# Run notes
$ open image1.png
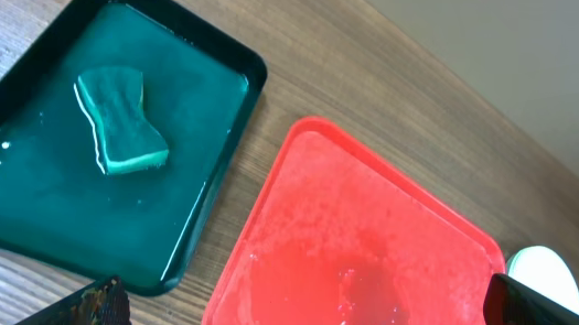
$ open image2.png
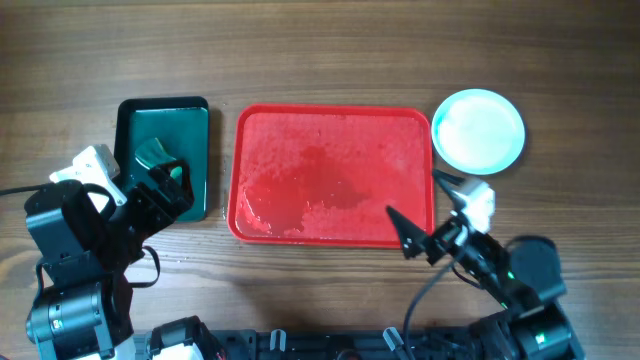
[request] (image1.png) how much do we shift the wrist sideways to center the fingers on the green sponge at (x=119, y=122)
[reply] Left by 0.163m
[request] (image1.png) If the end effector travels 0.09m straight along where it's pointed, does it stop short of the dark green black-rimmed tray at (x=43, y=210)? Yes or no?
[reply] Yes
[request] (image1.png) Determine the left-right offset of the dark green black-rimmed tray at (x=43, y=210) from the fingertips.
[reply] Left by 0.214m
